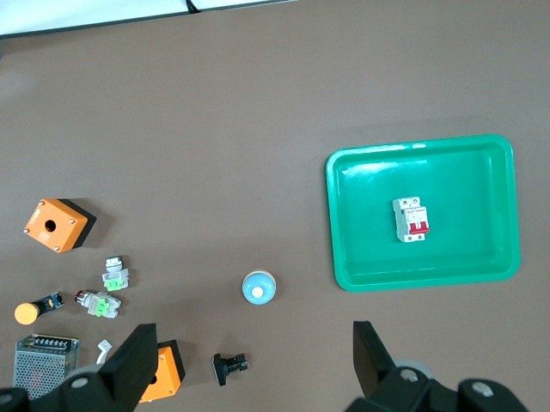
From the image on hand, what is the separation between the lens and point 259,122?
0.63 meters

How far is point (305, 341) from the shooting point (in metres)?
0.65

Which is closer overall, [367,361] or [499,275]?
[367,361]

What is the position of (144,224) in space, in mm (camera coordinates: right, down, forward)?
(-259, 34, 650)

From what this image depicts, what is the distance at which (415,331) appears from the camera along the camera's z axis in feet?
2.08

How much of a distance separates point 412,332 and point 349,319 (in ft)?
0.41

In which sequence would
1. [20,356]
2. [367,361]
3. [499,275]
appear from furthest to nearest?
[20,356], [499,275], [367,361]

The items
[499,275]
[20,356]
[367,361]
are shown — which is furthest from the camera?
[20,356]

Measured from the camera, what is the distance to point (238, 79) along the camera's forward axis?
0.63m

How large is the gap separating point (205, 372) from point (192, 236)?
0.28 metres

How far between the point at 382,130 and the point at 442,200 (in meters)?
0.17

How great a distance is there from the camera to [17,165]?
0.66 metres

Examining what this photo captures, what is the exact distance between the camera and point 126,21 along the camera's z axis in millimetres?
633

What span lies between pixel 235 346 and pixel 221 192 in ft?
1.00

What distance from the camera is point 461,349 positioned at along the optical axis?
632mm

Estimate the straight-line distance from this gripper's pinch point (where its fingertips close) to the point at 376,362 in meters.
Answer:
0.07

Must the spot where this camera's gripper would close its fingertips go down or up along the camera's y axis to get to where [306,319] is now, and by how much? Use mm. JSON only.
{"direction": "down", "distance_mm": 158}

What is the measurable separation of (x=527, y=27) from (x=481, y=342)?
58.8 centimetres

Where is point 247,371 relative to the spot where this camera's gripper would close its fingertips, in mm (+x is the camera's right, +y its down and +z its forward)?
(-48, 265, 490)

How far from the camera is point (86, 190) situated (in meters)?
0.65

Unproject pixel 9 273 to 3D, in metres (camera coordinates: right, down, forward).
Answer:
(-0.543, 0.134, 0.668)

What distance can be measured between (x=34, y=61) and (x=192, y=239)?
466 millimetres

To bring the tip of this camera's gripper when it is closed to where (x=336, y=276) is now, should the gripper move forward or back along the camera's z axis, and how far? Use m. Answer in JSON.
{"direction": "forward", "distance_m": 0.447}

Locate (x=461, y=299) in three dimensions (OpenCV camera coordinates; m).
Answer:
(0.352, 0.176, 0.628)

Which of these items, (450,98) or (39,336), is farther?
(39,336)

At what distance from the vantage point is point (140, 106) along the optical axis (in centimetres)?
64.0

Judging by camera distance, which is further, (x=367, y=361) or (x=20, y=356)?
(x=20, y=356)
